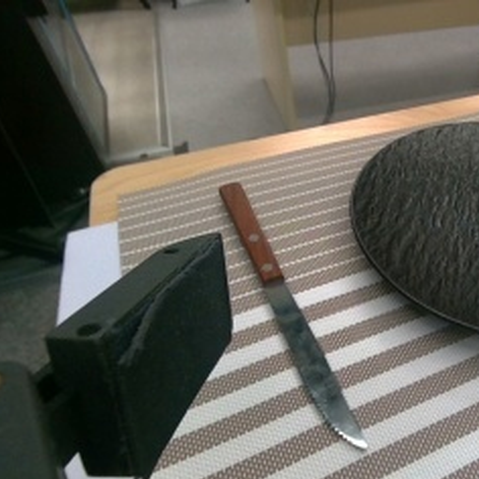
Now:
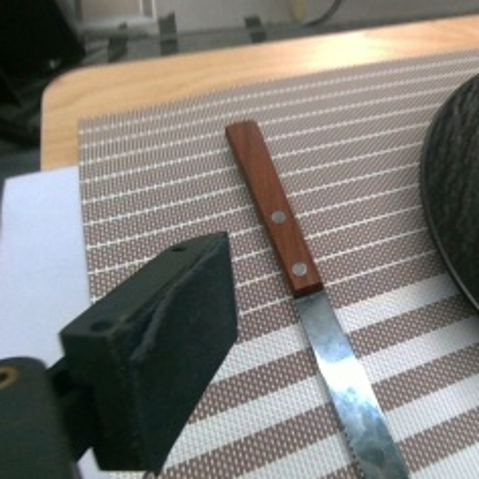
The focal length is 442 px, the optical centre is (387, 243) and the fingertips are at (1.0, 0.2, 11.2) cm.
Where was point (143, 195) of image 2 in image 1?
[161, 235]
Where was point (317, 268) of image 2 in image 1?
[280, 269]
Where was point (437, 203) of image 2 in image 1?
[361, 218]
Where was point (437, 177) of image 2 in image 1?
[363, 204]
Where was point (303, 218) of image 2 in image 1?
[273, 241]
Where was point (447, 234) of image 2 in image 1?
[367, 236]
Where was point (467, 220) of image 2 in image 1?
[385, 229]
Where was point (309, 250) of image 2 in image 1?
[276, 259]
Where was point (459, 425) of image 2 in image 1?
[379, 359]
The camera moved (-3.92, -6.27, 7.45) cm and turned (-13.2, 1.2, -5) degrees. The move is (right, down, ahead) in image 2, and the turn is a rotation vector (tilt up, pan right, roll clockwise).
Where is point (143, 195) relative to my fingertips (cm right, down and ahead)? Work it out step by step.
Same point in image 1: (161, 235)
Lens distortion: small
Corrected for the turn = (161, 235) rotated by (13.2, -1.2, 5) degrees = (147, 109)
Parallax in y = 109 - 195 = -86 px
Pixels from centre = 109 - 243 = -134 px
Depth = (focal length * move down - pixels from centre * move ahead) / parallax = (442 * (-6.27) - (-134) * 7.45) / (-86) = (-2771.34 - (-998.3)) / (-86) = -1773.04 / (-86) = 20.6 cm
Right of the camera = (x - centre x) * depth / focal length = (143 - 387) * 20.6 / 442 = -11.4 cm
Down from the camera = (y - centre y) * depth / focal length = (195 - 243) * 20.6 / 442 = -2.2 cm
From the fingertips = (right, down, depth) - fingertips = (-11.4, -2.2, 20.6) - (1.0, 0.2, 11.2) = (-12.4, -2.4, 9.4) cm
If I closed now, would that point be between the fingertips? no
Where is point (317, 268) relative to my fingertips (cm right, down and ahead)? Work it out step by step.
Same point in image 1: (280, 269)
Lens distortion: small
Corrected for the turn = (280, 269) rotated by (13.2, -1.2, 5) degrees = (271, 156)
Parallax in y = 156 - 268 = -112 px
Pixels from centre = 156 - 243 = -87 px
Depth = (focal length * move down - pixels from centre * move ahead) / parallax = (442 * (-6.27) - (-87) * 7.45) / (-112) = (-2771.34 - (-648.15)) / (-112) = -2123.19 / (-112) = 19.0 cm
Right of the camera = (x - centre x) * depth / focal length = (317 - 387) * 19.0 / 442 = -3.0 cm
Down from the camera = (y - centre y) * depth / focal length = (268 - 243) * 19.0 / 442 = 1.1 cm
From the fingertips = (right, down, depth) - fingertips = (-3.0, 1.1, 19.0) - (1.0, 0.2, 11.2) = (-4.0, 0.9, 7.8) cm
If I closed now, would that point be between the fingertips? no
